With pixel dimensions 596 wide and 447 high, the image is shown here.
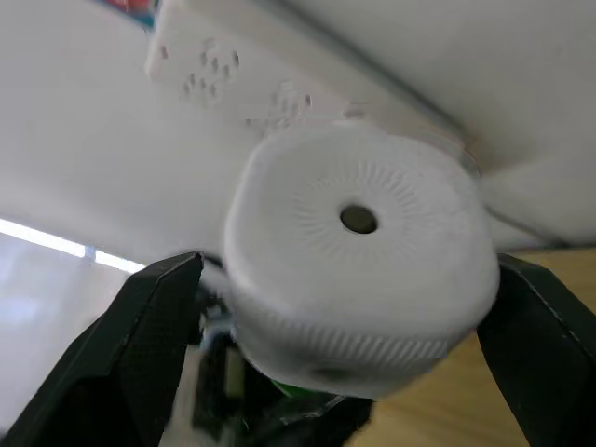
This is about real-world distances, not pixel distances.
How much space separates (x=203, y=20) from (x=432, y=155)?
0.573 feet

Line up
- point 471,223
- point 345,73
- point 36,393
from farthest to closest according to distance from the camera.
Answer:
point 345,73 → point 471,223 → point 36,393

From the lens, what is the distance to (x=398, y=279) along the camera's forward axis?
72 millimetres

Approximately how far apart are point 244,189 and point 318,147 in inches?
0.91

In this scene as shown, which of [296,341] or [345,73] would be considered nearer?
[296,341]

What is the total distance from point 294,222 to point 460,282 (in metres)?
0.036

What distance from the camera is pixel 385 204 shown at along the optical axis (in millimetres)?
86

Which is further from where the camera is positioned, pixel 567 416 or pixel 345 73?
pixel 345 73

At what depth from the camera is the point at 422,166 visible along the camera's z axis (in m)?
0.093

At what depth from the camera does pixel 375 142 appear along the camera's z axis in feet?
0.313

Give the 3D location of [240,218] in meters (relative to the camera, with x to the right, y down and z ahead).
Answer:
(-0.012, -0.002, 0.077)

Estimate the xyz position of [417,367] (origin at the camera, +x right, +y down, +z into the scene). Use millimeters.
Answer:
(24, 29, 74)

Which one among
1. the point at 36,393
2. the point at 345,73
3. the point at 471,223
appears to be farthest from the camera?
the point at 345,73

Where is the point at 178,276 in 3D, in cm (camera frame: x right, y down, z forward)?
(-2.7, 1.1, 8.1)

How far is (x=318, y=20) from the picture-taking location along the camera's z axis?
21.1 centimetres

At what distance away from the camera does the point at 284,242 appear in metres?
0.075

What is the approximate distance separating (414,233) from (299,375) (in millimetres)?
40

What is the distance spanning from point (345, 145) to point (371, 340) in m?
0.049

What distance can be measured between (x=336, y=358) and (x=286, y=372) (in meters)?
0.015

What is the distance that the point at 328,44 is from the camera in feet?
0.713

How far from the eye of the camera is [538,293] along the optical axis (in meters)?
0.070

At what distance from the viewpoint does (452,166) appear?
9.6cm

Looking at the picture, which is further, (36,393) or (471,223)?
(471,223)
